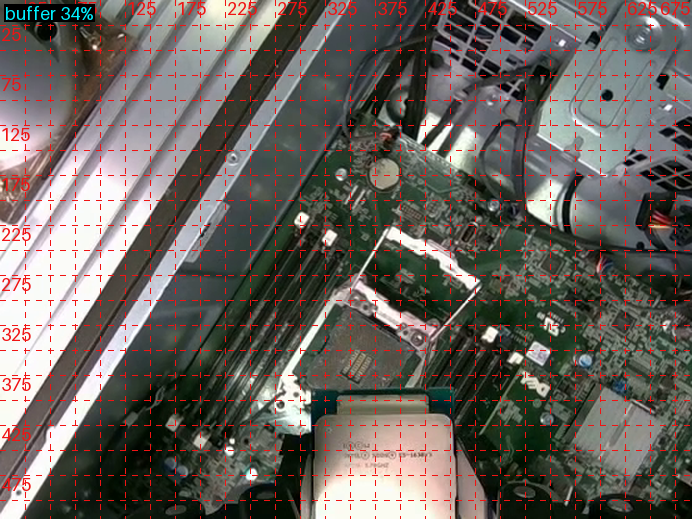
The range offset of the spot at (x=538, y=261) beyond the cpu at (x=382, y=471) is 17.4 cm.
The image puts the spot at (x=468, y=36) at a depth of 29.8 cm.
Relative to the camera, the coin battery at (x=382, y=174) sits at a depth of 31.8 cm.
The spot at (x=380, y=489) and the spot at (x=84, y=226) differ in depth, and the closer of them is the spot at (x=380, y=489).
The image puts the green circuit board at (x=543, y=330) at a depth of 31.6 cm.
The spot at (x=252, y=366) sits 31.9 cm from the camera.
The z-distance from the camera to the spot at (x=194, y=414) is 31.3 cm.
